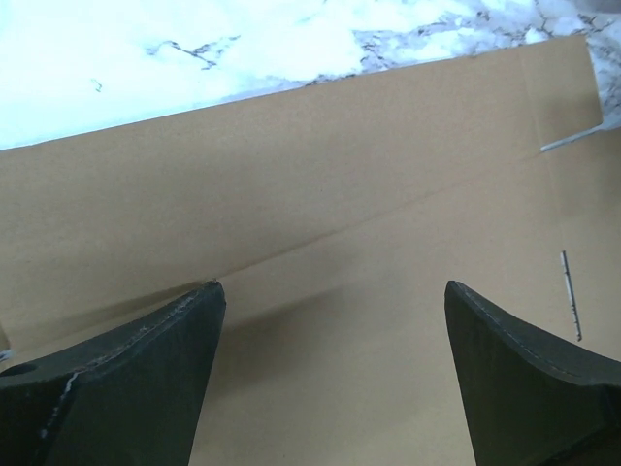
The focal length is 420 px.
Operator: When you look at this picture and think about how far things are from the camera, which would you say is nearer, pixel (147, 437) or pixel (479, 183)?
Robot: pixel (147, 437)
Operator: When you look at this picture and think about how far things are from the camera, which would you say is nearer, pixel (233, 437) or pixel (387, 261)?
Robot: pixel (233, 437)
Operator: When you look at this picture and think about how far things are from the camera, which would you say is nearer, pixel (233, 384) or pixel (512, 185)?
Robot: pixel (233, 384)
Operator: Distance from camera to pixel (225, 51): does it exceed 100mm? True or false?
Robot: True
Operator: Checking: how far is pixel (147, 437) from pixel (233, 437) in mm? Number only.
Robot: 77
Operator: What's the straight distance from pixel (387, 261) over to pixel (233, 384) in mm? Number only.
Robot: 84
